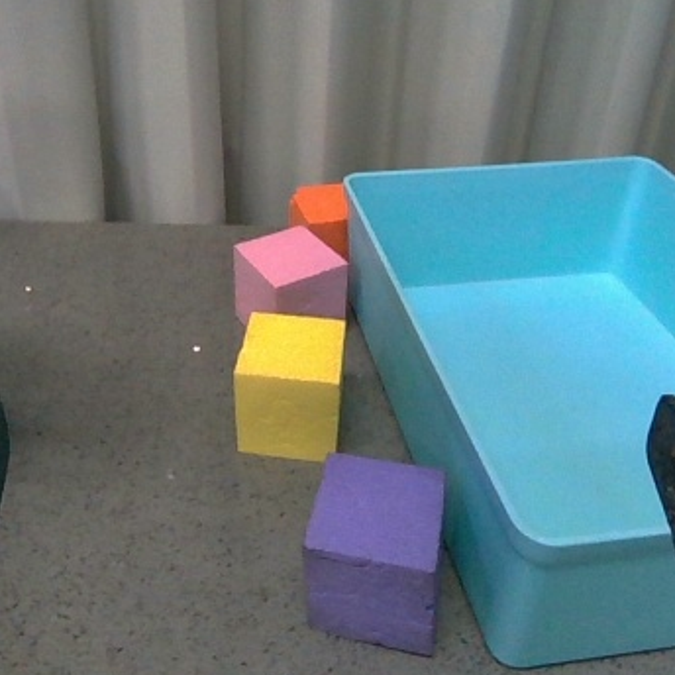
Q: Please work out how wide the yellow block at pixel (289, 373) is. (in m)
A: About 0.058m.
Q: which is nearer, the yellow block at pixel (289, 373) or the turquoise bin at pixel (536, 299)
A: The yellow block.
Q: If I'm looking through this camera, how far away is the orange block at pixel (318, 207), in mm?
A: About 622mm.
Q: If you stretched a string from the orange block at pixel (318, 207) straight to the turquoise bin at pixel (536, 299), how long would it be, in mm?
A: About 184mm.
